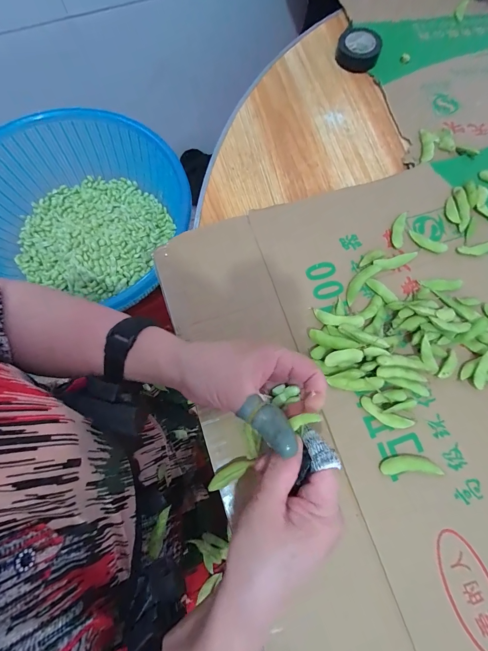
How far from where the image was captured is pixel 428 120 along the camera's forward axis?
1.361 ft

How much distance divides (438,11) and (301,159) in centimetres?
36.1

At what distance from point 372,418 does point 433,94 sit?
44.9 centimetres

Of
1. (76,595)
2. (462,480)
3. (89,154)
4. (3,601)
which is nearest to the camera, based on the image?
(3,601)

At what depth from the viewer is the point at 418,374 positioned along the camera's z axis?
303 millimetres

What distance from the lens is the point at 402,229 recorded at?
0.355 m

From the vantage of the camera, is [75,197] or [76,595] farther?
[75,197]

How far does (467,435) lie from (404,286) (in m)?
0.162

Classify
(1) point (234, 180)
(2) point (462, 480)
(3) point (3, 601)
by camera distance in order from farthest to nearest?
(1) point (234, 180) > (2) point (462, 480) > (3) point (3, 601)

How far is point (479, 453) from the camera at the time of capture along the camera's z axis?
0.294 m

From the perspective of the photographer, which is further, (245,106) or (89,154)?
(89,154)

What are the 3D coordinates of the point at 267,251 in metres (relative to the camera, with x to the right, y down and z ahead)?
(0.026, -0.083, 0.347)

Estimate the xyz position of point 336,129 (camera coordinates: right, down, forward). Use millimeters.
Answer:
(124, -262, 410)

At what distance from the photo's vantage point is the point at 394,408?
0.294 metres

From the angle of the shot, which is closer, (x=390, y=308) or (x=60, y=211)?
(x=390, y=308)

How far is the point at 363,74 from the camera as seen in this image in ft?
1.443

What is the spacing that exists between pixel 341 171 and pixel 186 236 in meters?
0.217

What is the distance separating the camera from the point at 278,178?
0.385 metres

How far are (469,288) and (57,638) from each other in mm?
464

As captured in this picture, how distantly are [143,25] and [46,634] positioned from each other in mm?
1091

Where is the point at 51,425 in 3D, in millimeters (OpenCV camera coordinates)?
(-144, 75, 229)

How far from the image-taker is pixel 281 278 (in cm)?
34.1

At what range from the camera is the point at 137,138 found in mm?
584
